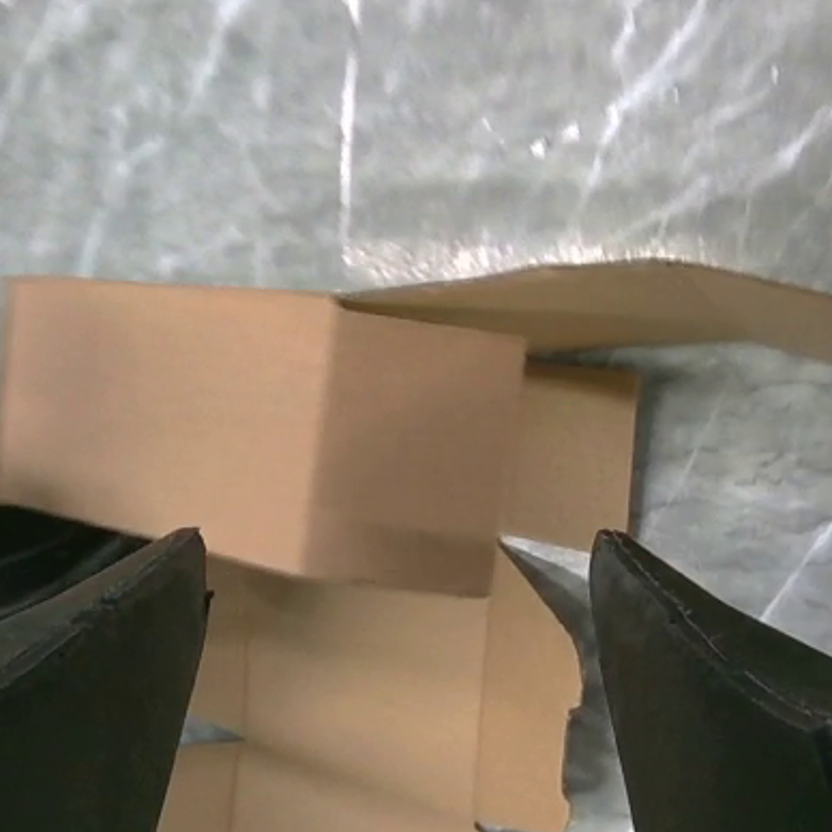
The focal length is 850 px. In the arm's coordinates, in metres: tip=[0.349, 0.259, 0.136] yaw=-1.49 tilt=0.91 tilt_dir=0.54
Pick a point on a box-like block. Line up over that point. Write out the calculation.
Box-like block: pixel (239, 421)
Spot straight below the gripper: (478, 525)
Gap right in the image ≈ -0.048 m
Gap up in the image ≈ 0.021 m
Image right, in the arm's axes = (cos(yaw), sin(yaw)) = (cos(-1.49), sin(-1.49)) = (0.081, -0.997)
Image up, in the arm's axes = (-sin(yaw), cos(yaw)) = (0.997, 0.081)
Move = gap right · image right + gap up · image up = -0.048 · (0.081, -0.997) + 0.021 · (0.997, 0.081) = (0.017, 0.050) m
Goal = tip + move = (0.349, 0.259) + (0.017, 0.050) = (0.366, 0.309) m
Distance to move = √(0.017² + 0.050²) = 0.053 m
Lined up to begin with (within 0.02 m)? 0.053 ≥ 0.02, so no
